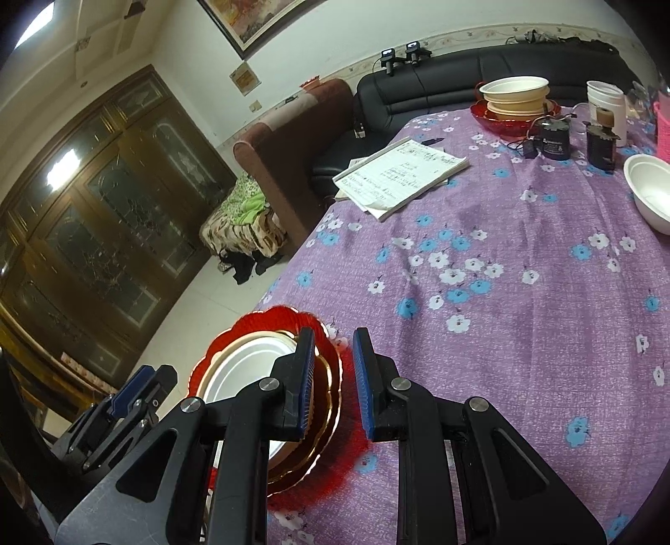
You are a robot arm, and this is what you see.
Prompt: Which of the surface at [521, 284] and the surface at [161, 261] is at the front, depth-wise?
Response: surface at [521, 284]

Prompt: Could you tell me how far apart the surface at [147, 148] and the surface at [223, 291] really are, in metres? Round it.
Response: 2.0

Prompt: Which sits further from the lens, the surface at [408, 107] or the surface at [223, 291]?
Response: surface at [223, 291]

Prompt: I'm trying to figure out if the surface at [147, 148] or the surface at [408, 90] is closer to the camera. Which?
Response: surface at [408, 90]

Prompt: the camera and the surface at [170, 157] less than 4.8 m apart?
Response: Yep

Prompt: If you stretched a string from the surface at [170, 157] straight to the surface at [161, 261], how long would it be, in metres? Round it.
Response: 1.3

